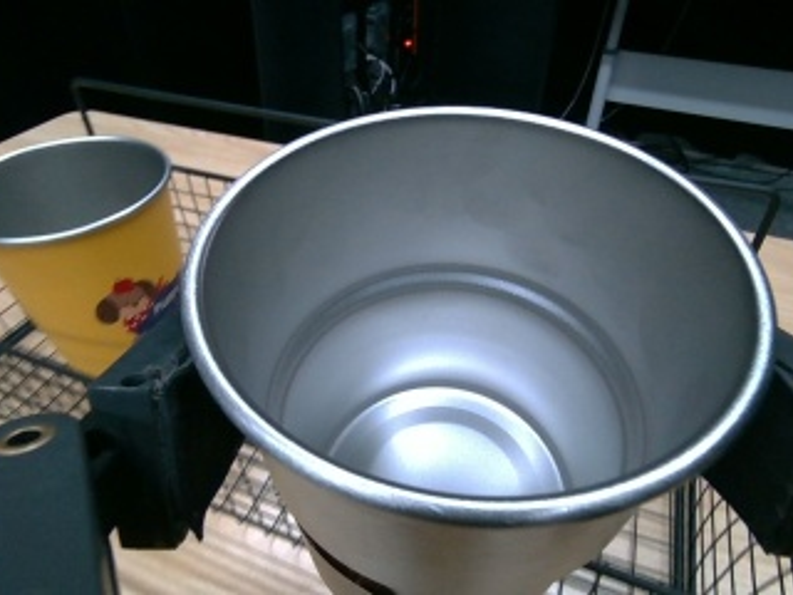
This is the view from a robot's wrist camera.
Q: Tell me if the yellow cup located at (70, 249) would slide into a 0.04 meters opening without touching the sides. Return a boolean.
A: False
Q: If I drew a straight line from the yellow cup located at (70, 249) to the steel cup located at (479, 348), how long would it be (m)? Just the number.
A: 0.161
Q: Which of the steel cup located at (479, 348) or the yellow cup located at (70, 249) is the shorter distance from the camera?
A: steel cup
